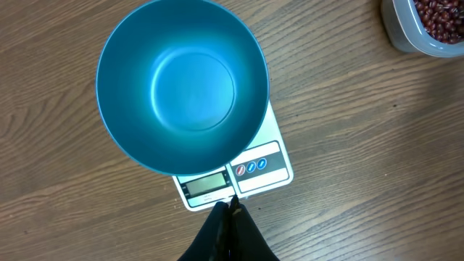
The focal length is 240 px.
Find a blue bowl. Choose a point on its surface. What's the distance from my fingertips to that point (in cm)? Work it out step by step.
Where the fingertips would meet: pixel (230, 214), depth ≈ 9.5 cm
Blue bowl: pixel (183, 76), depth ≈ 28.1 cm
Ahead = object depth - fingertip depth = 28.1 - 9.5 = 18.6 cm
Right of the fingertips ≈ -5.8 cm
Down from the fingertips ≈ -9.9 cm
Distance = sqrt(ahead^2 + right^2 + down^2) = sqrt(18.6^2 + (-5.8)^2 + (-9.9)^2) = 21.9 cm
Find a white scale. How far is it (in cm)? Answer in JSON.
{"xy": [258, 172], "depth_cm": 30.5}
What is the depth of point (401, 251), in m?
0.313
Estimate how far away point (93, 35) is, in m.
0.330
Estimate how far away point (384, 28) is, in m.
0.289
